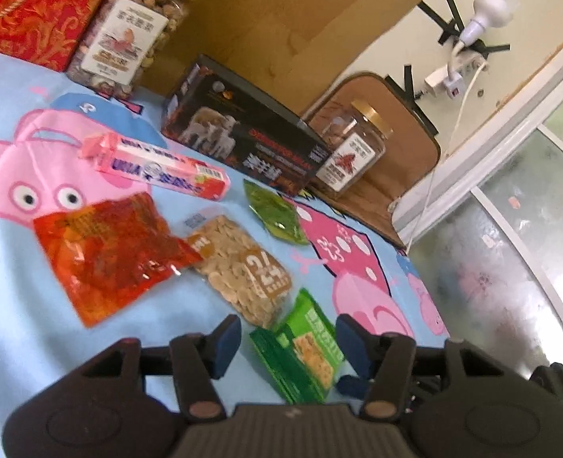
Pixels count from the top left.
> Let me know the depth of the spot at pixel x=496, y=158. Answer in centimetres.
roughly 57.9 cm
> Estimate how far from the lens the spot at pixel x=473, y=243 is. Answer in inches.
roughly 23.2 in
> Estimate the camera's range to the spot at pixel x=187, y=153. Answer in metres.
roughly 0.284 m
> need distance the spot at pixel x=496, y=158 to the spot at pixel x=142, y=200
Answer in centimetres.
roughly 75.7 cm
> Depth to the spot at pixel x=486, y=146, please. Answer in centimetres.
roughly 60.6 cm
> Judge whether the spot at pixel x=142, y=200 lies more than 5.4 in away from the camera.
yes
